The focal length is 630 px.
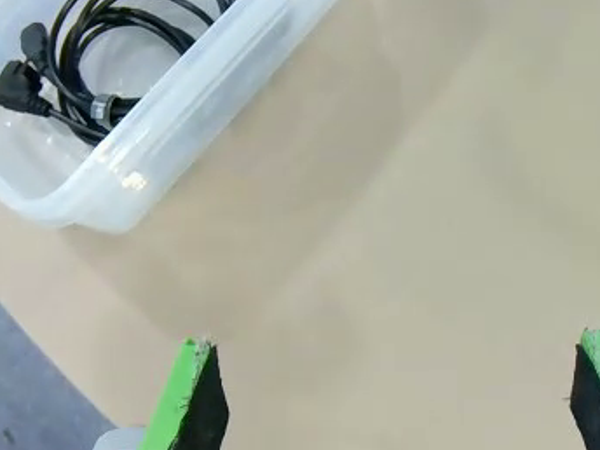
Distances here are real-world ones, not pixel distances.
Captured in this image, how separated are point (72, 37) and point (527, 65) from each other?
34.8 centimetres

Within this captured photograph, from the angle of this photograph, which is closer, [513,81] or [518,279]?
[518,279]

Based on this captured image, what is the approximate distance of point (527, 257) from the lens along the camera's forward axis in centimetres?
39.3

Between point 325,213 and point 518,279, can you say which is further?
point 325,213

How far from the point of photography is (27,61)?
44.4 cm

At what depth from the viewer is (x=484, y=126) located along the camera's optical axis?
422 millimetres

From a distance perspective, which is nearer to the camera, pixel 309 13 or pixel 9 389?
pixel 309 13

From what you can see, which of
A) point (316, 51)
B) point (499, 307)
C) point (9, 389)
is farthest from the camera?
point (9, 389)

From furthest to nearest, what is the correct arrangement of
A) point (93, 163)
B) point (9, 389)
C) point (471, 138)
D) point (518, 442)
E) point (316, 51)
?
point (9, 389) → point (316, 51) → point (471, 138) → point (518, 442) → point (93, 163)

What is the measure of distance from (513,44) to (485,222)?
0.141 metres

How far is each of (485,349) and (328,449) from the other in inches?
4.64

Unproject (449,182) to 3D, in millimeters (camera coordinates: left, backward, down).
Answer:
(-100, -416, -29)

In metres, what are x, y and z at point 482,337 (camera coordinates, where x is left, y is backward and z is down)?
(-0.114, -0.385, 0.073)

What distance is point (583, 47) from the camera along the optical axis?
16.73 inches

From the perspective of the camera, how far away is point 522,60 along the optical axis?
43.1 centimetres

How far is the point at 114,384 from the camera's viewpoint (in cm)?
41.8

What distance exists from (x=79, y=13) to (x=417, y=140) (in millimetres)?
296

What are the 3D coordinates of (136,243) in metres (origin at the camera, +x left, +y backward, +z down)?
(0.117, -0.443, 0.014)

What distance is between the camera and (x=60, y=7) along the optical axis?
47.3 centimetres

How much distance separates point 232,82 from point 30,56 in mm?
166

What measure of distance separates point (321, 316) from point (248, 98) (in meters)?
0.165

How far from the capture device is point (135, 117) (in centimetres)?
33.4

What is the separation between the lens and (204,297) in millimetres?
424
